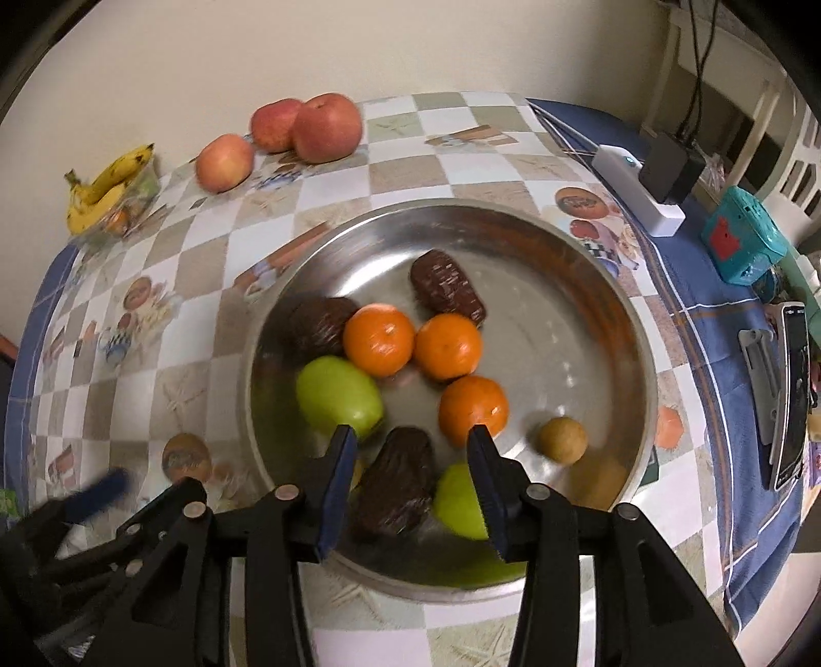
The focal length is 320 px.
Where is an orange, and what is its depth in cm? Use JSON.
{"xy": [377, 339], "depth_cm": 16.2}
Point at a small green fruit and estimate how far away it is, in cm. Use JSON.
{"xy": [334, 392], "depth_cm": 14.9}
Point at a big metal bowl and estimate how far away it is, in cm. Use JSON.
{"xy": [565, 344], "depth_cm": 18.3}
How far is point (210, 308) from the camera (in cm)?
21.9
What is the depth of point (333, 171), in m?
0.267
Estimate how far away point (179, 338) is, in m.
0.212
